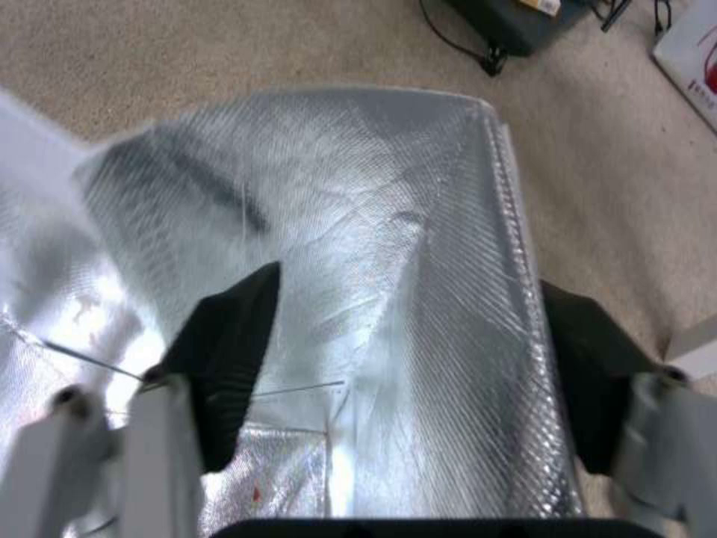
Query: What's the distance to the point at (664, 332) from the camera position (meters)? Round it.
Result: 0.51 m.
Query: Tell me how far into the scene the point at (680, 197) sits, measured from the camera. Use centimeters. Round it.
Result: 66 cm.
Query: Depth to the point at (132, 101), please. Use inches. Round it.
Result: 17 in.
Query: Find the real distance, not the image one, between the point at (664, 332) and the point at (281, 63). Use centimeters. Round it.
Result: 63 cm.
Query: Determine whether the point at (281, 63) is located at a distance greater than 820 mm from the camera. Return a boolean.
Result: False
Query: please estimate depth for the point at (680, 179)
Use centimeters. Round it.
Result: 68 cm.
